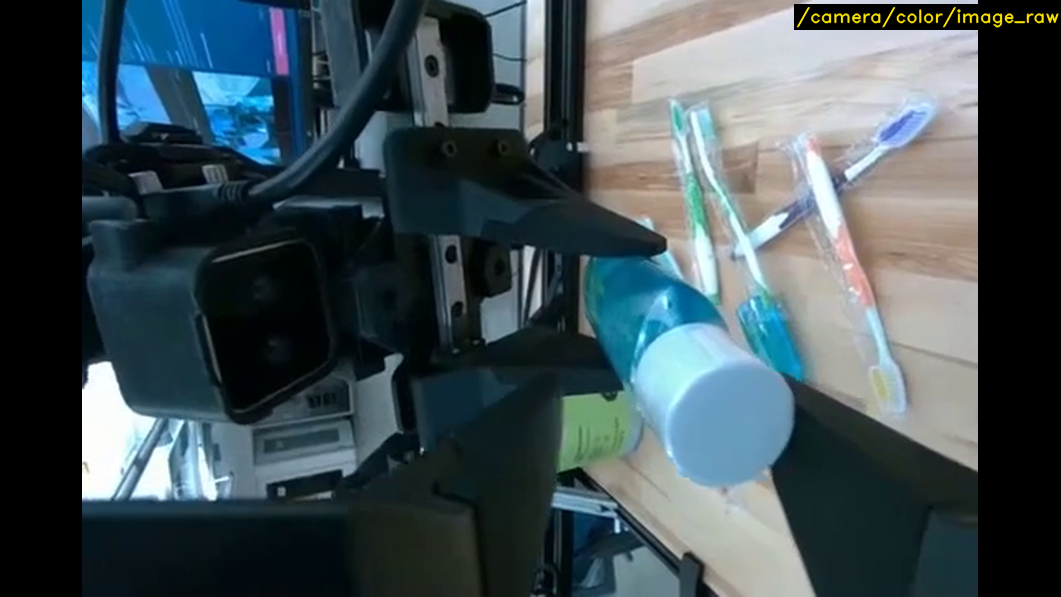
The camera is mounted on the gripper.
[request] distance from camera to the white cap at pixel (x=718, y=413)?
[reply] Around 8.6 cm
